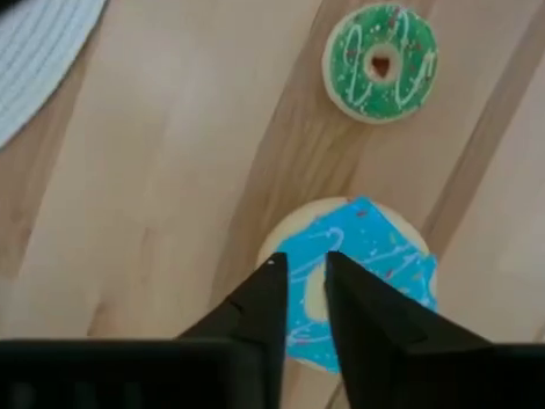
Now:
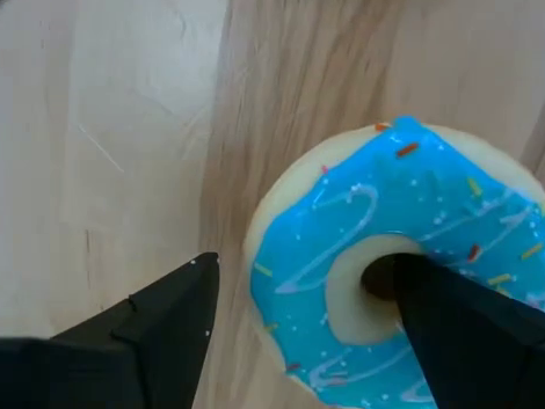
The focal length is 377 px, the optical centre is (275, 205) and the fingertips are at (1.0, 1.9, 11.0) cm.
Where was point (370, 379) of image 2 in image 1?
[321, 342]
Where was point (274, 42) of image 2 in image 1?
[296, 137]
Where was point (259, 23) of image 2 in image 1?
[290, 126]
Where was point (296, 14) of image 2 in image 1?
[311, 126]
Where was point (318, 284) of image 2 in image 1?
[302, 279]
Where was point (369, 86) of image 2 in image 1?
[344, 173]
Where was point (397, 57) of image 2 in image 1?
[361, 162]
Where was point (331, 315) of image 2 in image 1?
[305, 300]
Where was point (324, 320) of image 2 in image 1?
[301, 302]
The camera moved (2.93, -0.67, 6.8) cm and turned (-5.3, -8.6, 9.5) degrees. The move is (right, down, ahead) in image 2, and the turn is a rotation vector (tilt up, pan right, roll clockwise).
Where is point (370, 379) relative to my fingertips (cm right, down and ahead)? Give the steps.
In image 1: (321, 342)
Lens distortion: small
With the camera's turn undone = (321, 342) rotated by (5.3, 8.6, -9.5) degrees = (397, 294)
Shift in y = 294 − 379 = -85 px
Pixels from centre = 294 − 205 = 89 px
Depth = (focal length × move down − pixels from centre × move ahead) / shift = (377 × (-0.67) − 89 × 6.8) / (-85) = (-252.59 − 605.2) / (-85) = -857.79 / (-85) = 10.1 cm
Right of the camera = (x − centre x) × depth / focal length = (370 − 275) × 10.1 / 377 = 2.5 cm
Down from the camera = (y − centre y) × depth / focal length = (379 − 205) × 10.1 / 377 = 4.7 cm
Offset = (right, down, depth) − fingertips = (2.5, 4.7, 10.1) − (1.0, 1.9, 11.0) = (1.5, 2.8, -0.9) cm
Between the fingers? no
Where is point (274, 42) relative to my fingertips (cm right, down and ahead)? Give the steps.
In image 1: (296, 137)
Lens distortion: small
With the camera's turn undone = (296, 137) rotated by (5.3, 8.6, -9.5) degrees = (339, 91)
Shift in x = 339 − 274 = 65 px
Pixels from centre = 339 − 275 = 64 px
Depth = (focal length × move right − pixels from centre × move ahead) / shift = (377 × 2.93 − 64 × 6.8) / 65 = (1104.61 − 435.2) / 65 = 669.41 / 65 = 10.3 cm
Right of the camera = (x − centre x) × depth / focal length = (274 − 275) × 10.3 / 377 = 0.0 cm
Down from the camera = (y − centre y) × depth / focal length = (42 − 205) × 10.3 / 377 = -4.5 cm
Offset = (right, down, depth) − fingertips = (0.0, -4.5, 10.3) − (1.0, 1.9, 11.0) = (-1.0, -6.4, -0.7) cm
Between the fingers? no
